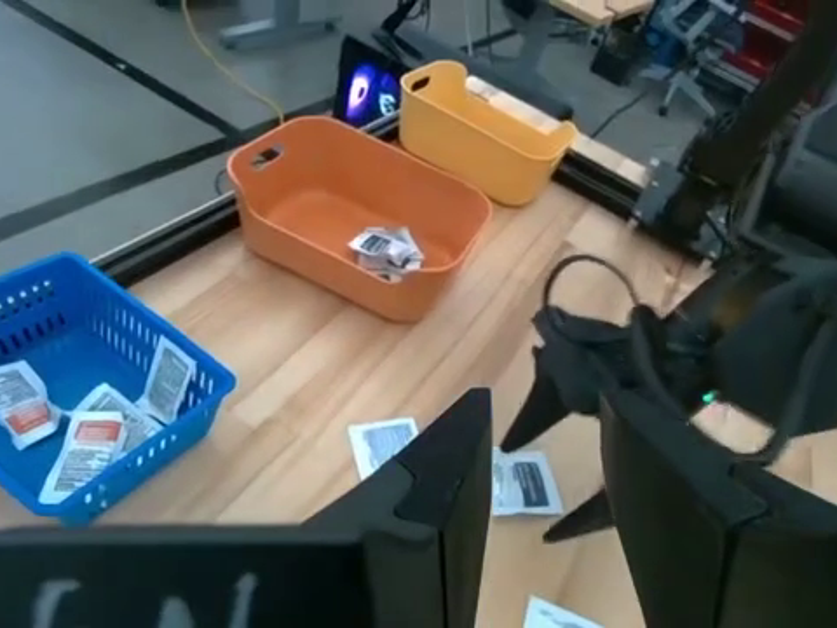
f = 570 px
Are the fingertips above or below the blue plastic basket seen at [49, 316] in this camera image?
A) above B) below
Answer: B)
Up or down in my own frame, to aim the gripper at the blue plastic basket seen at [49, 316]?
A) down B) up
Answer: A)
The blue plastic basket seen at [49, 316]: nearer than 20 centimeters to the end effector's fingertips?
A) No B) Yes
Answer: A)
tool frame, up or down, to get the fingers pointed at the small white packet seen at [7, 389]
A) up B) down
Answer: B)
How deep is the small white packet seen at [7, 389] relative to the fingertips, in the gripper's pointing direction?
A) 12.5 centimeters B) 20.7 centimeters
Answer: B)
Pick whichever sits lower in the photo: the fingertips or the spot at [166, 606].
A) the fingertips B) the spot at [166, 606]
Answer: B)
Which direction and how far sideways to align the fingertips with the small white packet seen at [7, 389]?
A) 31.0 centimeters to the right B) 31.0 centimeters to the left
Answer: B)
